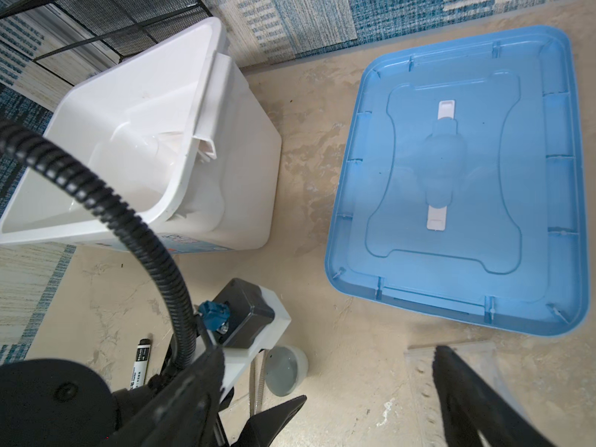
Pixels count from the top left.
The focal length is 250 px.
(1) The distance from the gripper fingertips to the blue lid at pixel (x=457, y=236) is what (millimetres)?
Solution: 228
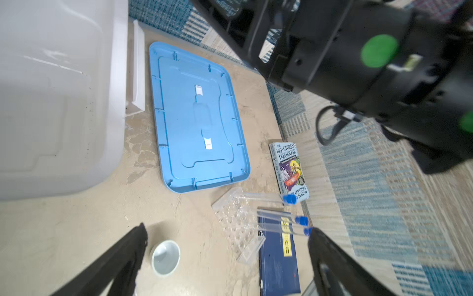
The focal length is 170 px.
(2) The distance from the gripper fingertips to the blue book at pixel (x=278, y=260) is what (millimetres)?
Solution: 433
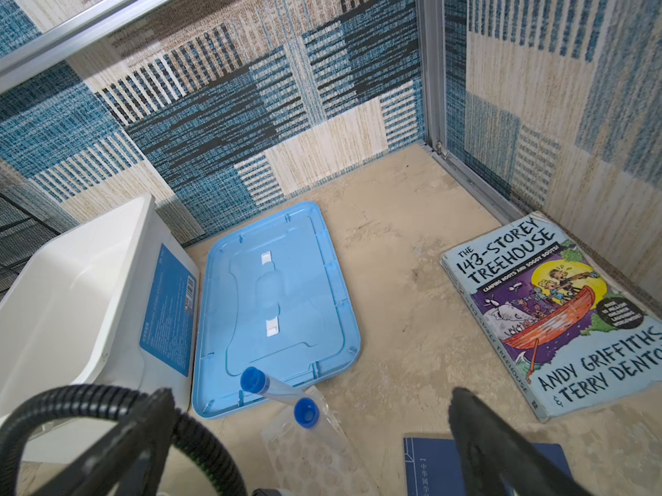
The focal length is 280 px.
(3) The distance from the gripper fingertips to the blue lid at pixel (x=279, y=325) is what (millimetres)?
Solution: 338
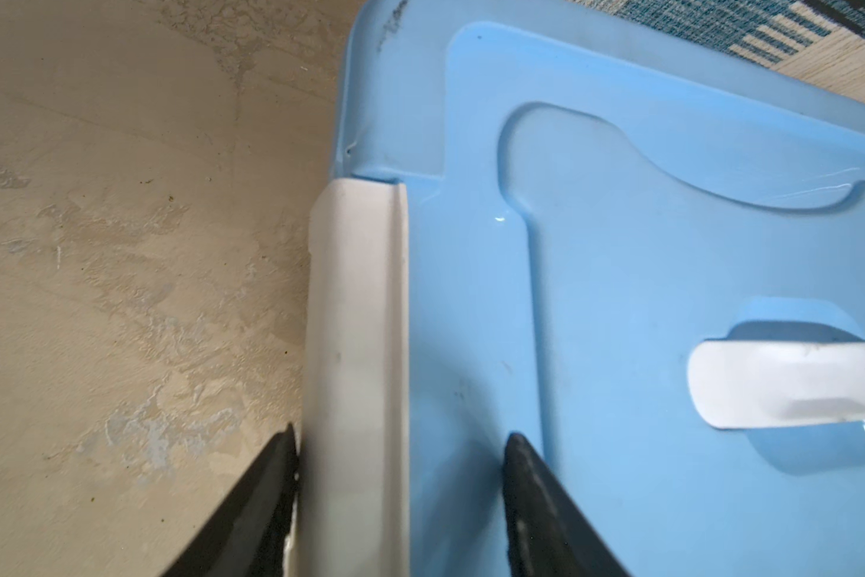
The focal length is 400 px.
(4) The distance from the gripper fingertips to the blue lid at pixel (x=655, y=199) is what (millimetres)?
Solution: 115
